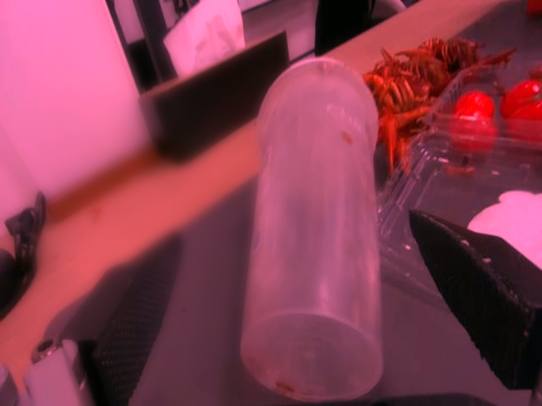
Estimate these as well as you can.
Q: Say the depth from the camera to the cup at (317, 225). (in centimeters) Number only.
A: 12.6
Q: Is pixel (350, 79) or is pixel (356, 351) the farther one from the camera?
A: pixel (350, 79)
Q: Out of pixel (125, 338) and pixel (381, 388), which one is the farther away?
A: pixel (381, 388)
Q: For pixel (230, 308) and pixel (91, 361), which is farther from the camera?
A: pixel (230, 308)
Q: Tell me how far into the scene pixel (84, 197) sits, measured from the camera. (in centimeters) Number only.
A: 38.8
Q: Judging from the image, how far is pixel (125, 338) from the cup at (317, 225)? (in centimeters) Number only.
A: 8.2
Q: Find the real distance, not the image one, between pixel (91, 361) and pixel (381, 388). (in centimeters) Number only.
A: 12.9
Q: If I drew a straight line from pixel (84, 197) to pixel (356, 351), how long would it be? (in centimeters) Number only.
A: 41.0
